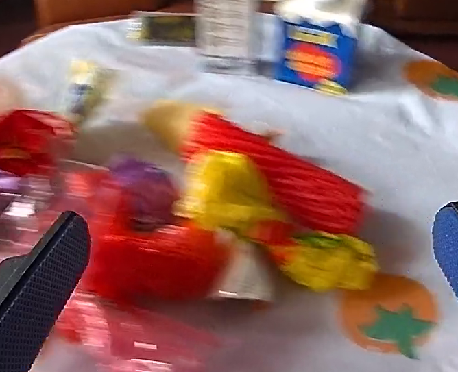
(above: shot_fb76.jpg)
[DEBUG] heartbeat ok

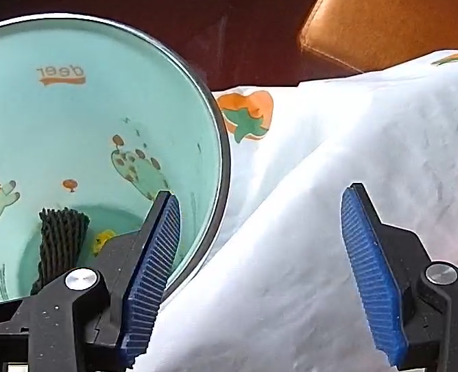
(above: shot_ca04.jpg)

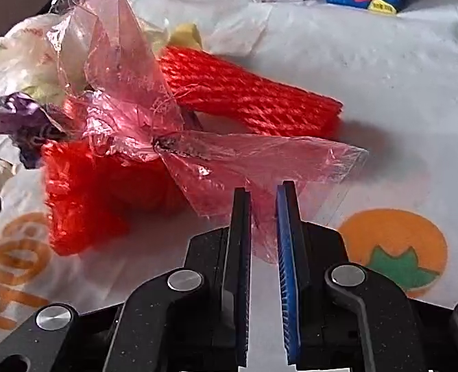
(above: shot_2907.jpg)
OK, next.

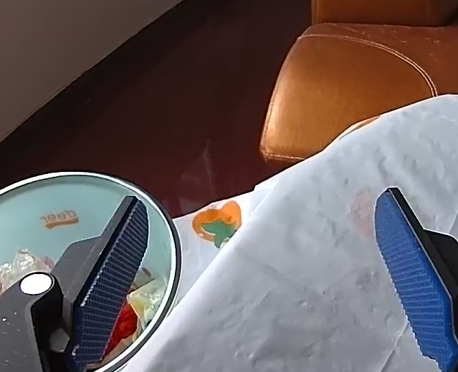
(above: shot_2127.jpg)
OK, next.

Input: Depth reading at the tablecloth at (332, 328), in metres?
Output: 0.236 meters, roughly.
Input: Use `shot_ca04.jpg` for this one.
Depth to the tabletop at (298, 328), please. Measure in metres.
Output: Looks like 0.155 meters.
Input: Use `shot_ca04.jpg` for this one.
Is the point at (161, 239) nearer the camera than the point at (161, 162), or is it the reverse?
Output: The point at (161, 239) is closest.
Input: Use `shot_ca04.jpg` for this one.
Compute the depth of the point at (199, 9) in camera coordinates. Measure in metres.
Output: Roughly 1.221 meters.
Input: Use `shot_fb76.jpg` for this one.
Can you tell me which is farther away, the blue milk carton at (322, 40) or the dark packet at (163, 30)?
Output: The dark packet is further away.
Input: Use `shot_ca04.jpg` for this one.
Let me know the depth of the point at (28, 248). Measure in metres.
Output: Estimated at 0.390 meters.
